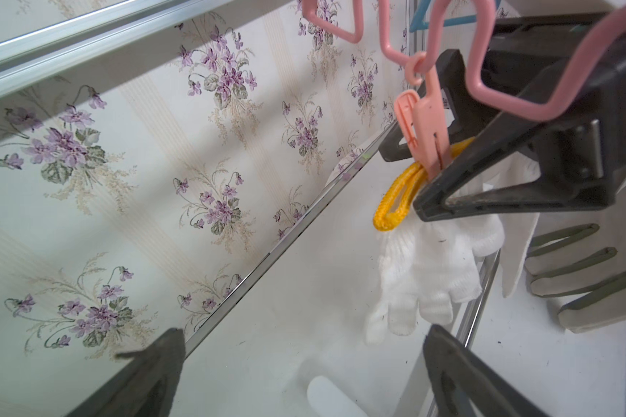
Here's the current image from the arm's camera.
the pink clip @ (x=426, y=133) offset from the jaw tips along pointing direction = 6.5 cm
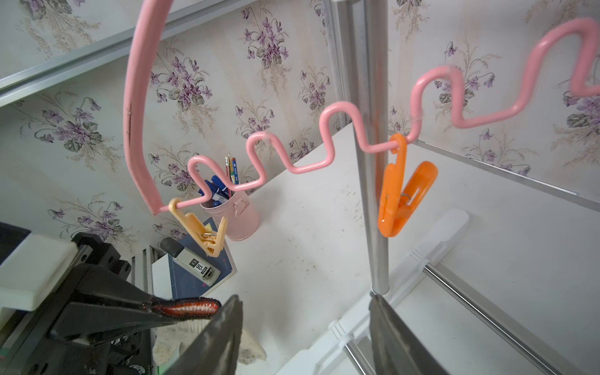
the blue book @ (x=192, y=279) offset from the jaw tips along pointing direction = 25.5 cm
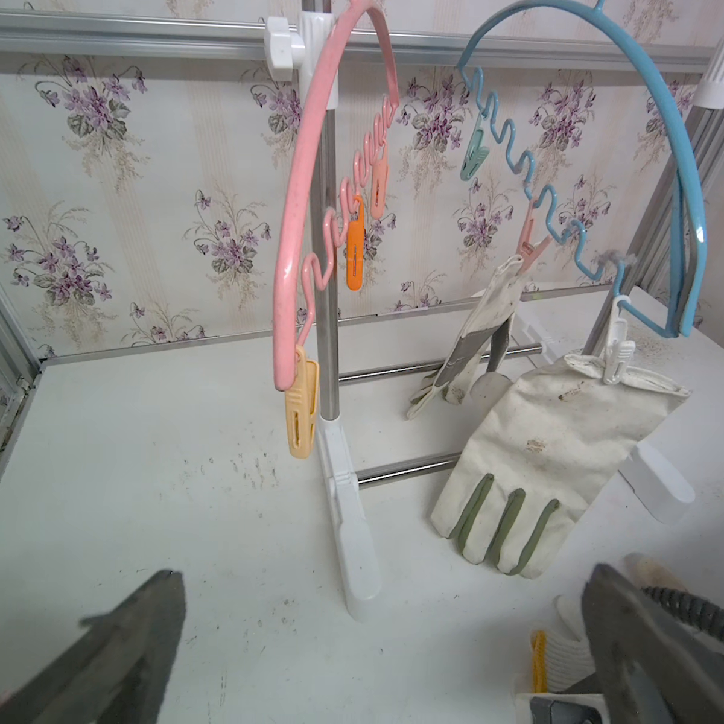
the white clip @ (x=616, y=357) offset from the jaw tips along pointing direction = 23.6 cm
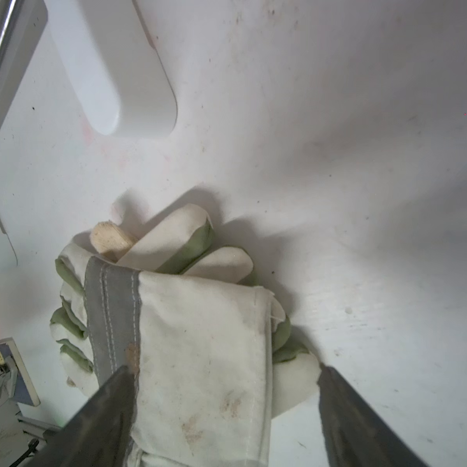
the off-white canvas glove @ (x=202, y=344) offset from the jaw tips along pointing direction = 4.4 cm
